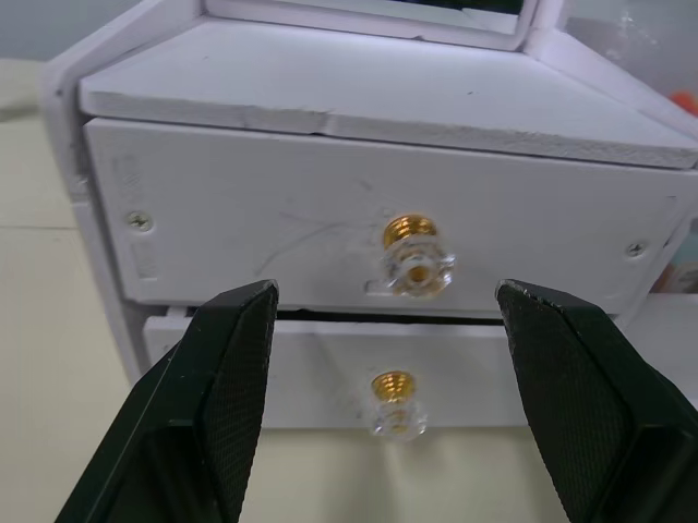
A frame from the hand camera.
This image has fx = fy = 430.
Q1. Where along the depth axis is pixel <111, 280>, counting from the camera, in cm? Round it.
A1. 12 cm

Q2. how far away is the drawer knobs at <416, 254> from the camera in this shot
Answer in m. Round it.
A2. 0.10 m

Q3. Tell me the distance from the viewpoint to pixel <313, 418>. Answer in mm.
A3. 153 mm

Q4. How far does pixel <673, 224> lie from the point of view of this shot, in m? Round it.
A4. 0.12 m

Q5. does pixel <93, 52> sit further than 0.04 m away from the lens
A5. yep

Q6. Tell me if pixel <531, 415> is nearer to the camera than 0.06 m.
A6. nope

